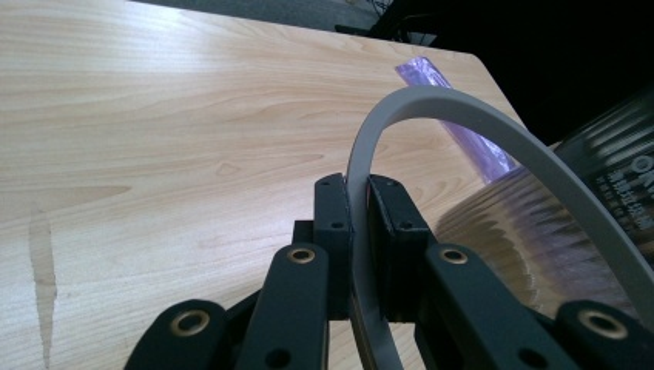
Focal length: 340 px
Operator: dist the point at (441, 167) to the point at (192, 184)? I need it in cm.
Robot: 31.3 centimetres.
Operator: distance from the point at (104, 316) to the point at (370, 205)? I need it in cm.
Robot: 18.8 centimetres.
Operator: What's the camera-distance offset of the point at (104, 316) beyond the point at (370, 205)? I need it in cm.
Robot: 9.8 centimetres.
Operator: Give me the range from the camera to the point at (198, 250). I need it in cm.
Robot: 24.0 centimetres.
Operator: Camera-to-point at (192, 184) range? I need it in cm.
Robot: 26.0 centimetres.
Operator: Based on this photo, what's the distance between the point at (377, 40) and the point at (306, 133)? I need it in cm.
Robot: 25.6 centimetres.
Operator: Depth difference? the point at (441, 167) vs. the point at (306, 133). I need it in cm.
Robot: 9.2 centimetres.
